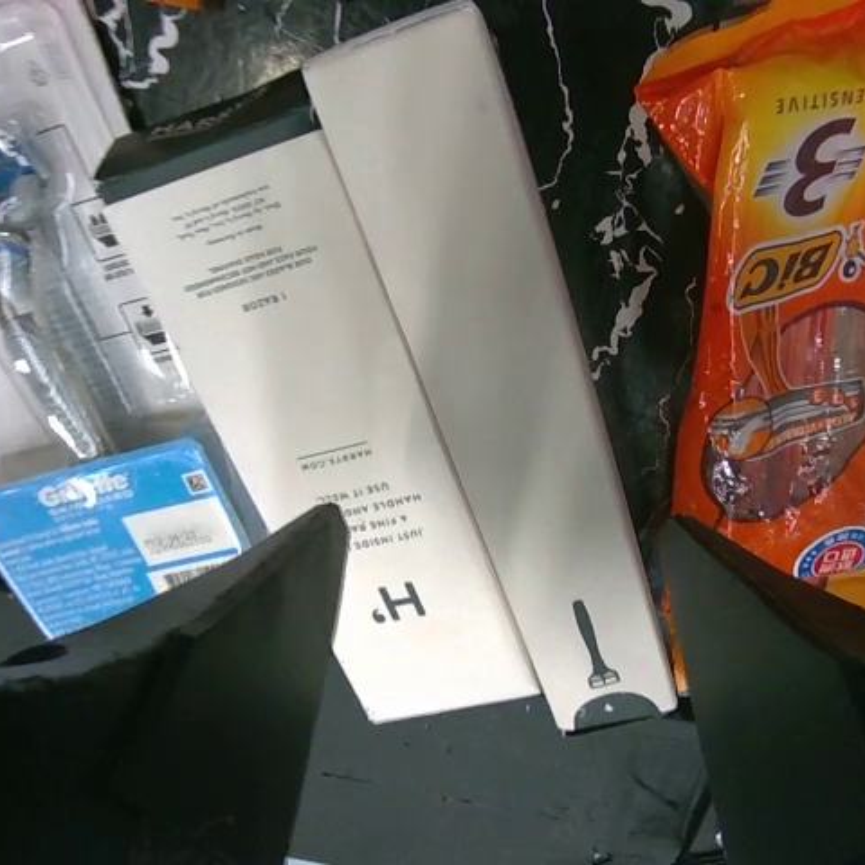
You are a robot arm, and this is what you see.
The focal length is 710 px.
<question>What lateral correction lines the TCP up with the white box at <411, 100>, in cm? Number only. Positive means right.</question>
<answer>-1.4</answer>
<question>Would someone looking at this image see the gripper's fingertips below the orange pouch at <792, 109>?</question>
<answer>yes</answer>
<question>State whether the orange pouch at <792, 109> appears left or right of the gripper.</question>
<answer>right</answer>
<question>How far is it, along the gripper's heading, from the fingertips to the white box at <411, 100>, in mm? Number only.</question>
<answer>43</answer>
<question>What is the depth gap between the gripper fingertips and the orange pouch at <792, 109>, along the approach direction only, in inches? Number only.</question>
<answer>2.5</answer>
